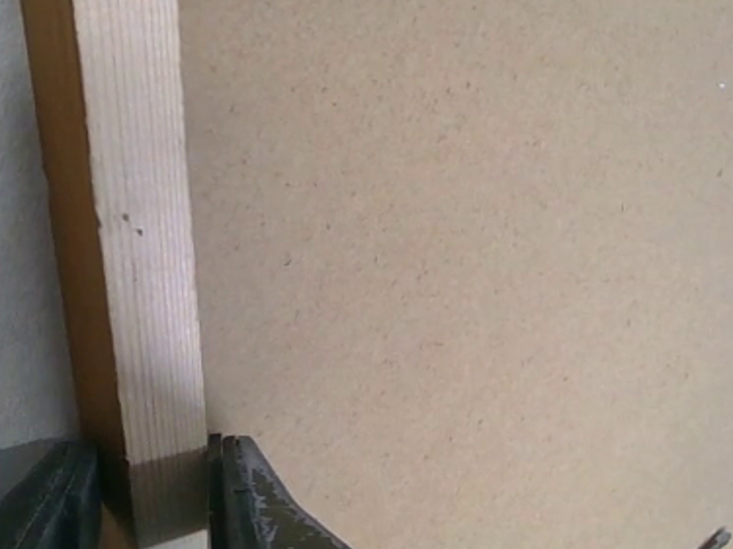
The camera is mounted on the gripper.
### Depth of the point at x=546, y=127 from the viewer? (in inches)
~7.2 inches

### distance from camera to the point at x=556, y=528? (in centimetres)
~24.2 centimetres

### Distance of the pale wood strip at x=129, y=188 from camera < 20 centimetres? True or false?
true

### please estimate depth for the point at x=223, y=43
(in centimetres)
~12.9 centimetres

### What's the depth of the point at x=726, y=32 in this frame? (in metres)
~0.215 metres

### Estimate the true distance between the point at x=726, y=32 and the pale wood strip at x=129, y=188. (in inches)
~6.2 inches

